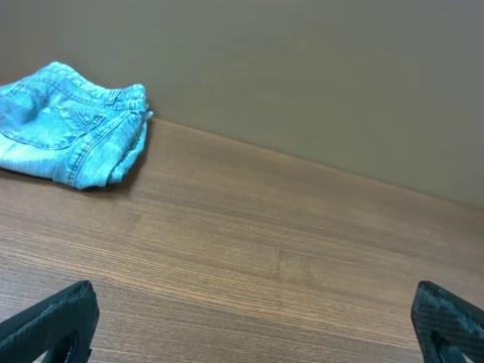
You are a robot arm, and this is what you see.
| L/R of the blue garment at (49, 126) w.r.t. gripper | Left |
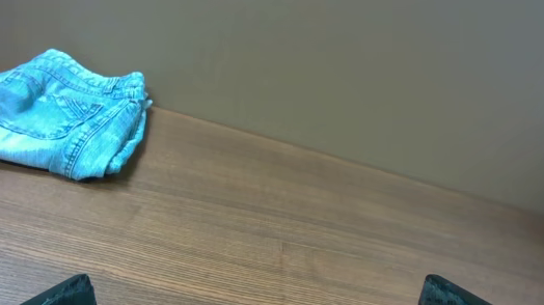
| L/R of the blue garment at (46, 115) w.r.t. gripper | Left |
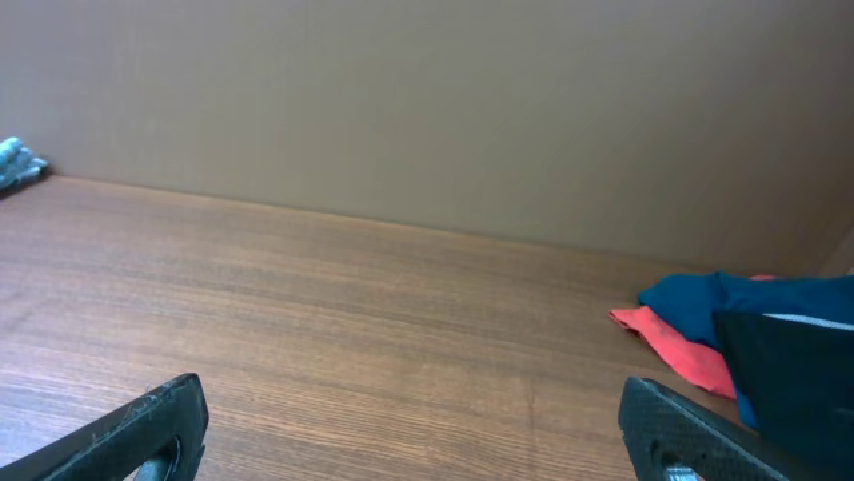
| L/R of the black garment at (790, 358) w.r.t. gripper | Right |
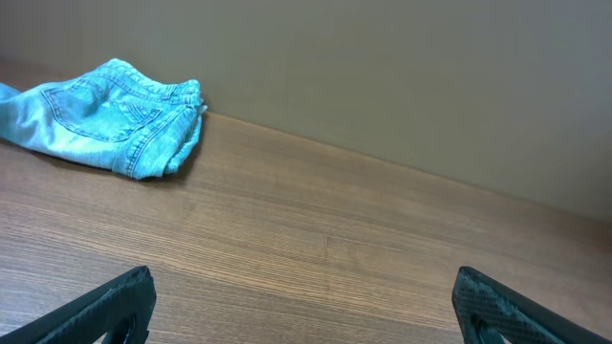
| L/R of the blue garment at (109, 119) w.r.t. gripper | Left |
